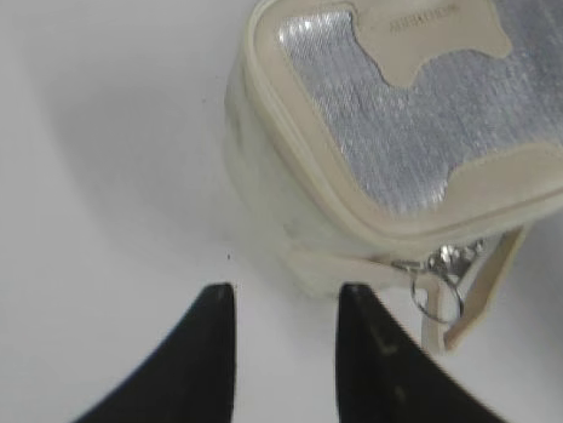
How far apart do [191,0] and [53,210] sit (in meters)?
0.170

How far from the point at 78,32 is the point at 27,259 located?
0.486 ft

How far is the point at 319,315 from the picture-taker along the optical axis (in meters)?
0.354

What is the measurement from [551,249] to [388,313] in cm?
32.8

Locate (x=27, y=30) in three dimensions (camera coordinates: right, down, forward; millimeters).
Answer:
(-163, -115, 374)

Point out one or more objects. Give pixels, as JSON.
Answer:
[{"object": "bag", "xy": [298, 219]}]

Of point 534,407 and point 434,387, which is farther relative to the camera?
point 534,407

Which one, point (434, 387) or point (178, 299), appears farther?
point (178, 299)

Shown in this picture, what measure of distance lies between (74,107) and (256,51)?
0.179 m

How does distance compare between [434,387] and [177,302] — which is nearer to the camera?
[434,387]

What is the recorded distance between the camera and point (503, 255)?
36.3 centimetres

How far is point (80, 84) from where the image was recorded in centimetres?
36.9

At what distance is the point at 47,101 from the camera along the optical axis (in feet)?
1.193

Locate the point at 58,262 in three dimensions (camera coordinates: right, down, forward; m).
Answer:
(-0.127, 0.029, 0.341)

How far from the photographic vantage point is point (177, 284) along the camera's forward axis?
0.346 meters

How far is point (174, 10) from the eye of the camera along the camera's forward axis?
1.299ft

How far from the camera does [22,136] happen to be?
1.169 feet

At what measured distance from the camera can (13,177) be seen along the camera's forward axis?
35.0 centimetres
